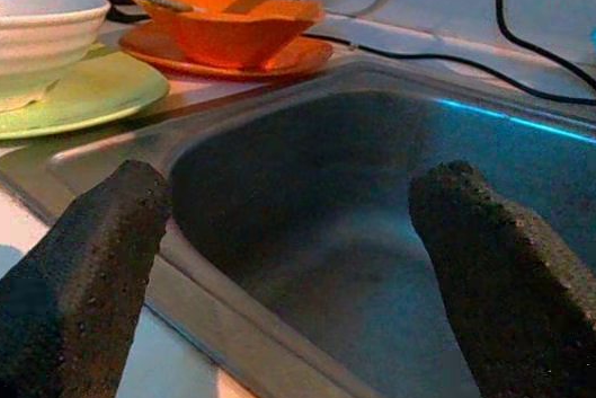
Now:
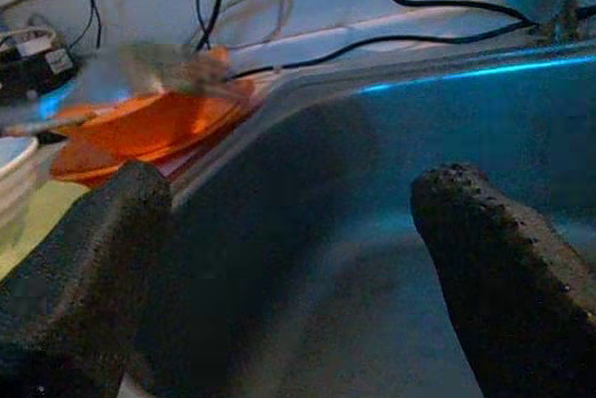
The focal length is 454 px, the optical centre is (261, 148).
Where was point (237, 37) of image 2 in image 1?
[326, 1]
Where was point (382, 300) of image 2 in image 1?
[363, 288]
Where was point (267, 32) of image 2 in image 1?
[358, 8]
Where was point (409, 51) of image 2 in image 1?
[483, 82]
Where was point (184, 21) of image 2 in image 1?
out of view
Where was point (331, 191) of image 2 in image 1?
[359, 175]
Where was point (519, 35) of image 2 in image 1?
out of view
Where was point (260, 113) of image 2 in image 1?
[330, 78]
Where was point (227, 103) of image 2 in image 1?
[305, 54]
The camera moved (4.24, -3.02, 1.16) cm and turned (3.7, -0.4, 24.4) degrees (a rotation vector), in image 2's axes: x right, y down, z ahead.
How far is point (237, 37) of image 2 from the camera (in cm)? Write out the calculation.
Same point in image 1: (326, 1)
Lens distortion: small
Corrected for the turn = (326, 1) rotated by (-3.7, 0.4, -24.4) degrees = (269, 18)
Shift in x = 269 − 237 = 32 px
Pixels from centre = 269 − 261 = 8 px
Depth = (focal length × move right − pixels from centre × move ahead) / shift = (454 × 4.24 − 8 × 1.16) / 32 = (1924.96 − 9.28) / 32 = 1915.68 / 32 = 59.9 cm
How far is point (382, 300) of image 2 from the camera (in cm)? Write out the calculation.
Same point in image 1: (363, 288)
Lens distortion: small
Corrected for the turn = (363, 288) rotated by (-3.7, 0.4, -24.4) degrees = (424, 263)
Shift in x = 424 − 382 = 42 px
Pixels from centre = 424 − 261 = 163 px
Depth = (focal length × move right − pixels from centre × move ahead) / shift = (454 × 4.24 − 163 × 1.16) / 42 = (1924.96 − 189.08) / 42 = 1735.88 / 42 = 41.3 cm
